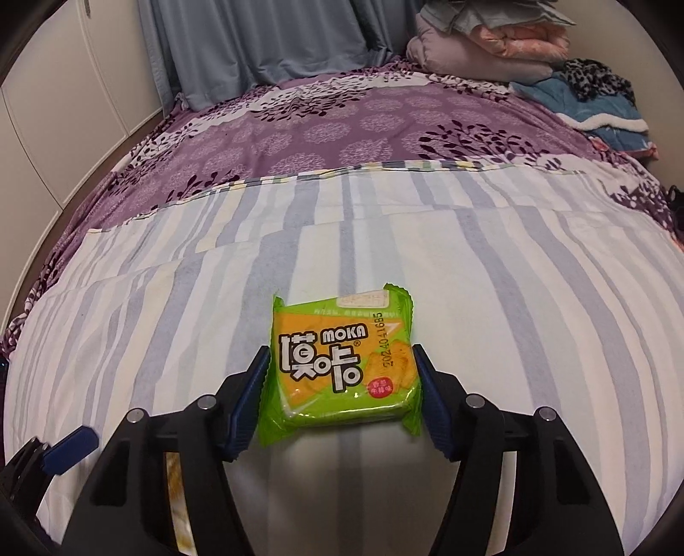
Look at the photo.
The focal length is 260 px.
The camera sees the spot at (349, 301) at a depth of 12.1 centimetres.
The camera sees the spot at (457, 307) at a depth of 14.1 centimetres.
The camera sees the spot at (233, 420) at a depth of 7.0 centimetres.
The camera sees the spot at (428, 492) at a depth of 8.1 centimetres.
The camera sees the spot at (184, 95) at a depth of 82.9 centimetres.
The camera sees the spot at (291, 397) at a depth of 9.5 centimetres.
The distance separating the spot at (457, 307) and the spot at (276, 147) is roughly 46.6 centimetres.
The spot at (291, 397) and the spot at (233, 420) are 2.9 centimetres apart.
